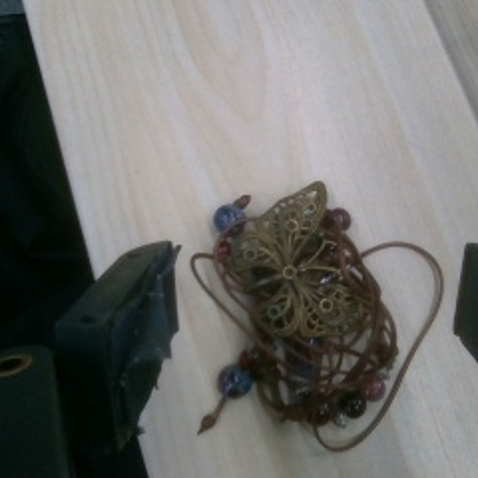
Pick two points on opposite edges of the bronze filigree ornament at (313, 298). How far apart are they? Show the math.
Real size ≈ 6.2 cm
Edge pixels: (297, 420), (326, 207)
Size in the image = √((326 − 297)² + (420 − 207)²) = 215 px
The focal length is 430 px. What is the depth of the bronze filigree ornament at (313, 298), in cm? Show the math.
Depth = focal length × real size ÷ size in the image = 430 × 6.2 ÷ 215 = 12.4 cm
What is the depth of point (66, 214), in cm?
24.0
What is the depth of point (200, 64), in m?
0.15
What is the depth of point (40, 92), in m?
0.26
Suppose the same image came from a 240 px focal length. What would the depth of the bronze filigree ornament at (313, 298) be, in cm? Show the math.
Depth = focal length × real size ÷ size in the image = 240 × 6.2 ÷ 215 = 6.9 cm
